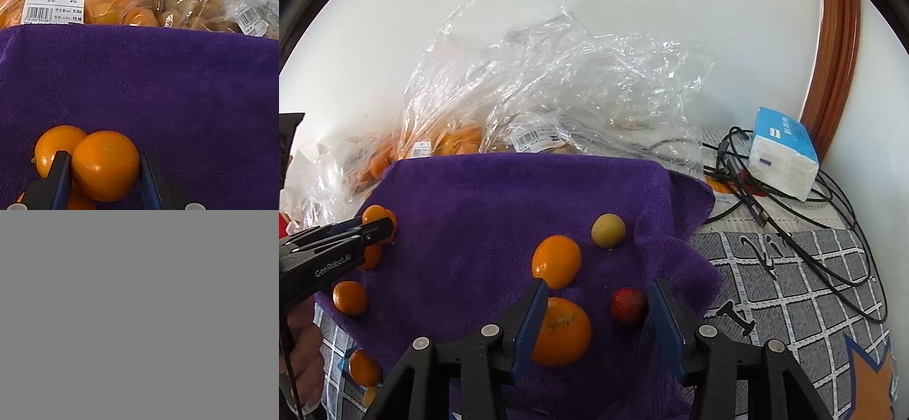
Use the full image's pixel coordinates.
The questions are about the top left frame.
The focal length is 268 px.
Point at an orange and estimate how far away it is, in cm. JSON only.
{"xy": [104, 172], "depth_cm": 9.9}
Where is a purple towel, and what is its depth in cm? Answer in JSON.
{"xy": [196, 93], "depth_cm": 18.9}
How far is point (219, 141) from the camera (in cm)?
16.7
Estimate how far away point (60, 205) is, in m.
0.083
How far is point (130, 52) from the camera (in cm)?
18.7
